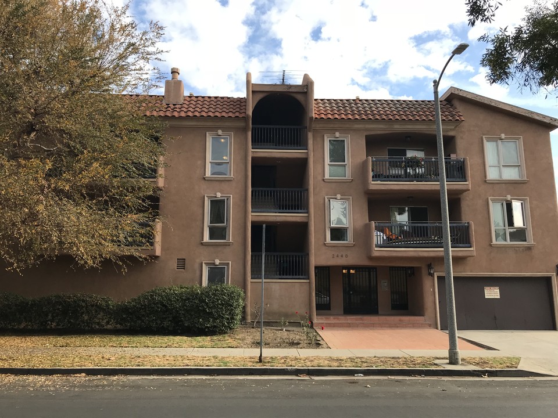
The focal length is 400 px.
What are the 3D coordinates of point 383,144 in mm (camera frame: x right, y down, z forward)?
(4931, -3035, 18766)

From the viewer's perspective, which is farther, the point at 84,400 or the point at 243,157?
the point at 243,157

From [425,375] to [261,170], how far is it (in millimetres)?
12387

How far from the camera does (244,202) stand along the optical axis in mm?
16828

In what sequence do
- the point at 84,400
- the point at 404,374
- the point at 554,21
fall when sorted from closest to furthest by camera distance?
the point at 554,21 → the point at 84,400 → the point at 404,374

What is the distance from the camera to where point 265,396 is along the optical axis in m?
7.27

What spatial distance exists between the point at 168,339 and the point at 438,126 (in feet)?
34.2

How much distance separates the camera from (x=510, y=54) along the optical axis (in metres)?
6.23

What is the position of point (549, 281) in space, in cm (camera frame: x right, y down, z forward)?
(1132, 305, 1661)

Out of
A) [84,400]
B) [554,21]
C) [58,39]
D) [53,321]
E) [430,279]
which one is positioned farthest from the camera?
[430,279]

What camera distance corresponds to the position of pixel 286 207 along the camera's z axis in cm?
1769

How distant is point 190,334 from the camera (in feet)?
44.6

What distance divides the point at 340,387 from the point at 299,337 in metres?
5.42

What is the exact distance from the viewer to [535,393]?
7816 mm

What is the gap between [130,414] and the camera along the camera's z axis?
6102 mm

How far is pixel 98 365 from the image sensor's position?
9.14 metres

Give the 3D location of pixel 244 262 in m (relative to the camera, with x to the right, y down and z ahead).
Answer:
(-1.40, 2.19, 16.38)

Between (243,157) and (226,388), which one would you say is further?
(243,157)

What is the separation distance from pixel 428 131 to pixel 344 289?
8.02 meters

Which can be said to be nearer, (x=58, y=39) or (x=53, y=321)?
(x=58, y=39)

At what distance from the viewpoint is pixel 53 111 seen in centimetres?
1069

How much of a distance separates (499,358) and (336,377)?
4.98 m

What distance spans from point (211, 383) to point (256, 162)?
1150 cm
